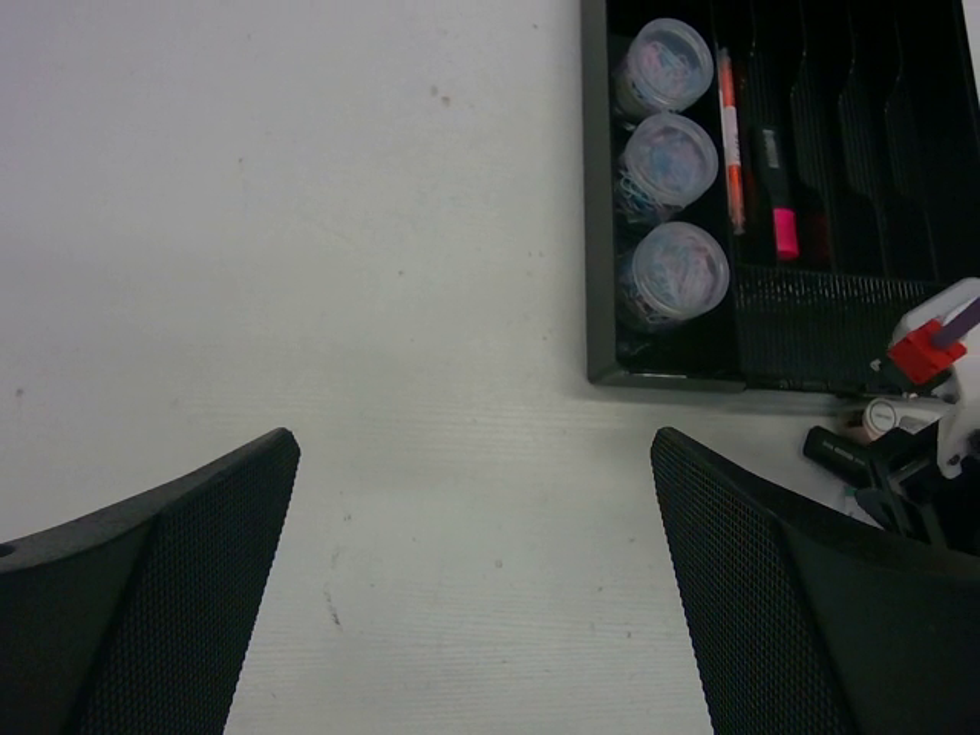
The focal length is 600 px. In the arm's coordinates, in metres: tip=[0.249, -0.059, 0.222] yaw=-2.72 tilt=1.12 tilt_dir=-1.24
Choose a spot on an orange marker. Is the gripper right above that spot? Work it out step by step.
Orange marker: at (726, 77)
Spot straight below the gripper: (416, 508)
Offset right in the picture ≈ 0.221 m
Offset up in the picture ≈ 0.321 m
Picture right, in the arm's axes = (cos(yaw), sin(yaw)) = (cos(-2.72), sin(-2.72)) = (-0.912, -0.409)
Picture up, in the arm's axes = (-sin(yaw), cos(yaw)) = (0.409, -0.912)
Move = offset right × picture right + offset up × picture up = 0.221 × (-0.912, -0.409) + 0.321 × (0.409, -0.912) = (-0.070, -0.383) m
Goal = tip + move = (0.249, -0.059) + (-0.070, -0.383) = (0.179, -0.442) m
Length of the move = √((-0.070)² + (-0.383)²) = 0.389 m
Lined up (within 0.02 m)? 0.389 ≥ 0.02, so no
